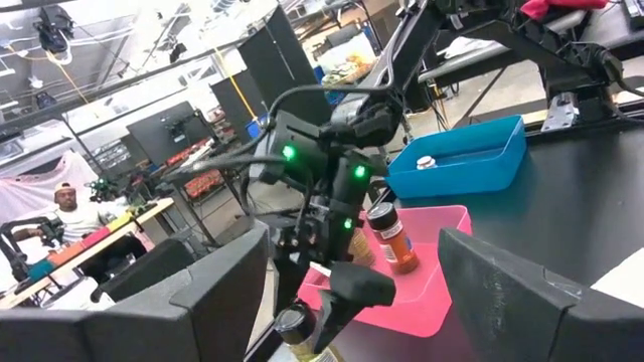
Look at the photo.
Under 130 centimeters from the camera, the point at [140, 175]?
No

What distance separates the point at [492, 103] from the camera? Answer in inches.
129.2

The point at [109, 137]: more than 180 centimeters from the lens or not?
Yes

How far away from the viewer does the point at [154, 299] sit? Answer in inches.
2.4

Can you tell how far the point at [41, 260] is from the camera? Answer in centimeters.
210.5

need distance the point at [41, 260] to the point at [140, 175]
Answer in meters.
1.028

